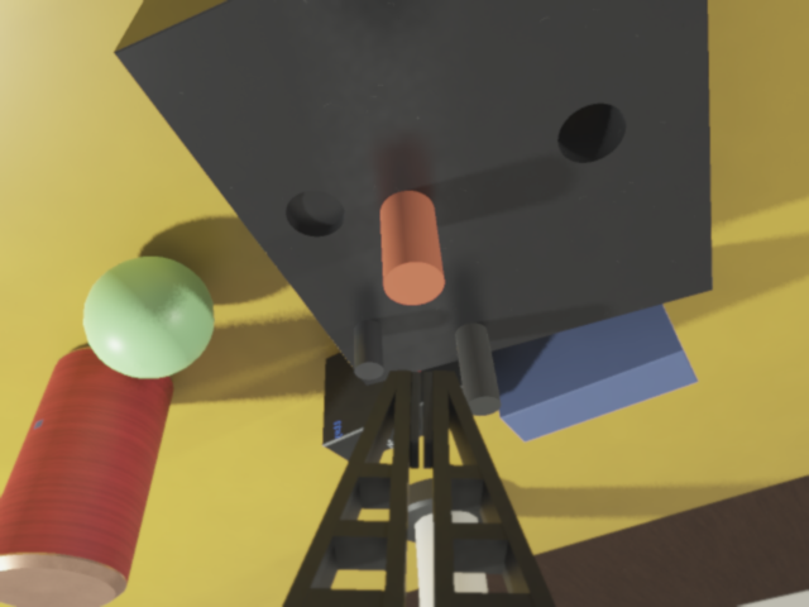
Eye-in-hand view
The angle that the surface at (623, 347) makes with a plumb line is 0°.
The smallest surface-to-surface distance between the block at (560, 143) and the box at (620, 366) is 2.0 centimetres.
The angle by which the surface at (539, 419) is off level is 0°.
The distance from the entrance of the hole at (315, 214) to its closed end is 0.5 centimetres.
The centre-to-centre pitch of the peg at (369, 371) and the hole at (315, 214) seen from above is 6.7 centimetres.
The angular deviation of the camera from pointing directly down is 47°.
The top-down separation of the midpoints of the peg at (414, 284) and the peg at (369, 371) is 6.6 centimetres.
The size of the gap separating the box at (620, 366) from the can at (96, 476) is 18.5 centimetres.
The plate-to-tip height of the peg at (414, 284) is 3.7 centimetres.
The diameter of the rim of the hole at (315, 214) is 2.1 centimetres.
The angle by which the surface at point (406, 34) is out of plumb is 90°.
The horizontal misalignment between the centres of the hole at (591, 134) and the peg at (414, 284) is 6.9 centimetres.
